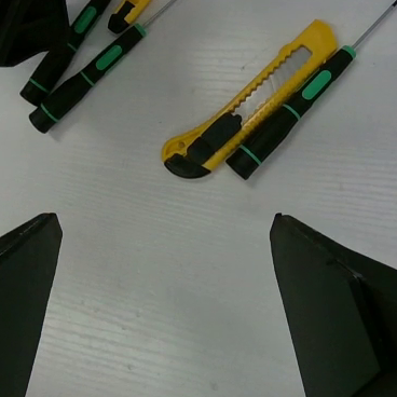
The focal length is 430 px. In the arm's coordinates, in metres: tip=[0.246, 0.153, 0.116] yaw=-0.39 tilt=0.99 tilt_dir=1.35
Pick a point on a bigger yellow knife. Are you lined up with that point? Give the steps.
Bigger yellow knife: at (247, 101)
Spot straight below the gripper: (215, 219)
Offset right in the image ~ 0.021 m
Offset up in the image ~ 0.072 m
Image right, in the arm's axes = (cos(yaw), sin(yaw)) = (cos(-0.39), sin(-0.39)) = (0.925, -0.380)
Image up, in the arm's axes = (-sin(yaw), cos(yaw)) = (0.380, 0.925)
Move = offset right * image right + offset up * image up = 0.021 * (0.925, -0.380) + 0.072 * (0.380, 0.925) = (0.047, 0.059) m
Target = tip + move = (0.246, 0.153) + (0.047, 0.059) = (0.293, 0.212) m
Distance to move = sqrt(0.047**2 + 0.059**2) = 0.075 m
Lined up (within 0.02 m)? 0.075 >= 0.02, so no
